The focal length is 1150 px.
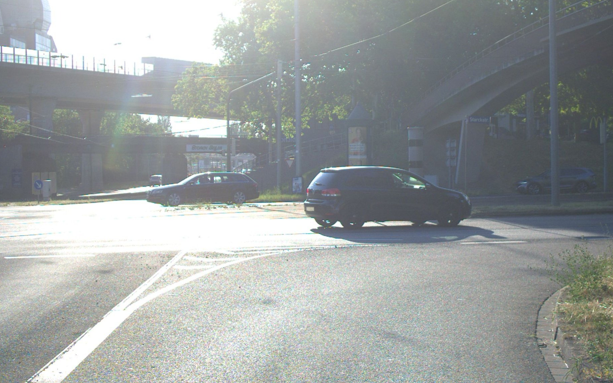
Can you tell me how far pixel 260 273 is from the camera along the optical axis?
640 inches

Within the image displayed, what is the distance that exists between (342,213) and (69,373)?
60.1 ft

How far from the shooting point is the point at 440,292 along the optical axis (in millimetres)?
14178

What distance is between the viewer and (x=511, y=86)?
62.1m

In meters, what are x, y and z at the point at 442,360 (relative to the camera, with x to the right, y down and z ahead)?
(1.10, 1.35, 9.27)

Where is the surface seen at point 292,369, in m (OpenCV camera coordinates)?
(-0.11, 1.33, 8.62)

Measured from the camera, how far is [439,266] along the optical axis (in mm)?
17537

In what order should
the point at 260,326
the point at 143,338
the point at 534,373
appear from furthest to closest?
the point at 260,326, the point at 143,338, the point at 534,373

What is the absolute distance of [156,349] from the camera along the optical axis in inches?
373

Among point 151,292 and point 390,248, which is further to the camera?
point 390,248

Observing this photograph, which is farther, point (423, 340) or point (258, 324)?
point (258, 324)

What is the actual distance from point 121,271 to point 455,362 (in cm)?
869

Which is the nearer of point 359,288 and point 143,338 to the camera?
point 143,338

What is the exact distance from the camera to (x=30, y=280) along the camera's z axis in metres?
15.5

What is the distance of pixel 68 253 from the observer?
1984cm

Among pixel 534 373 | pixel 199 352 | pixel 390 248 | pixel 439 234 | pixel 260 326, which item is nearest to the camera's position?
pixel 534 373

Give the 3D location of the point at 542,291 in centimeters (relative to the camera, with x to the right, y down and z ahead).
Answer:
(297, 125, 1447)

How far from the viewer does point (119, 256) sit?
1934 cm

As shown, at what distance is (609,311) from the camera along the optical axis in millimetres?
10994

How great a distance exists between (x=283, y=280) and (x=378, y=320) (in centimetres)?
387

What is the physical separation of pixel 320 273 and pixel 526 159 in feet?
198

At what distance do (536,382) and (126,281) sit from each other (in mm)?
8062

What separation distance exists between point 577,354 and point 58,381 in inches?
157
